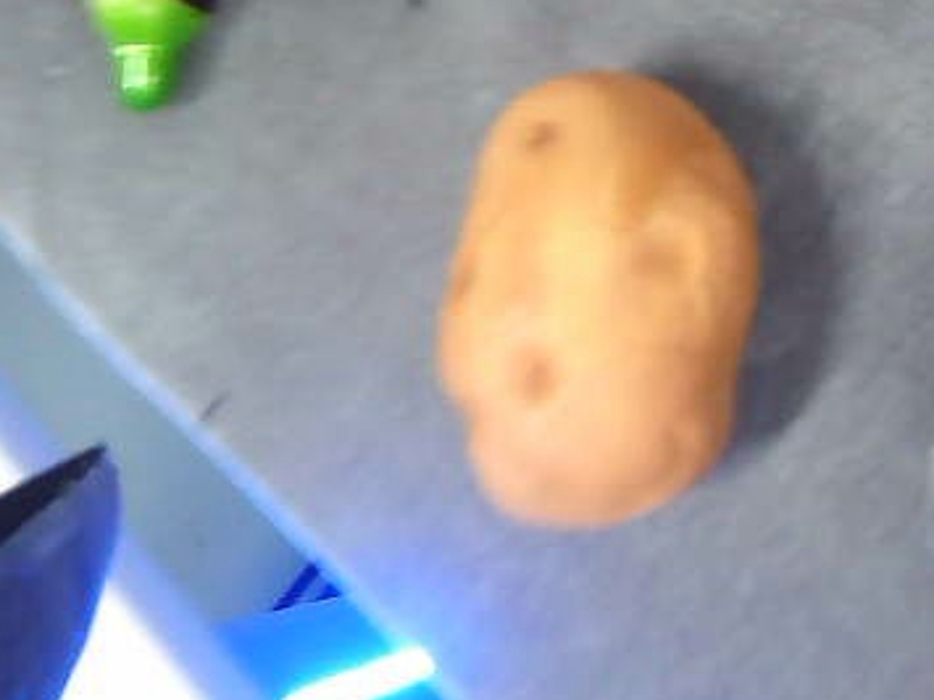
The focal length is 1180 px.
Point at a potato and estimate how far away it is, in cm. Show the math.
Location: (606, 267)
Opposite edges: (555, 524), (644, 78)
Apparent span = √((644 - 555)² + (524 - 78)²) = 455 px
Physical span ≈ 9.2 cm
Distance = focal length · physical span / apparent span = 1180 · 9.2 / 455 = 23.9 cm
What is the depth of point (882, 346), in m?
0.256
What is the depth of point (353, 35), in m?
0.306
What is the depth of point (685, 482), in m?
0.234
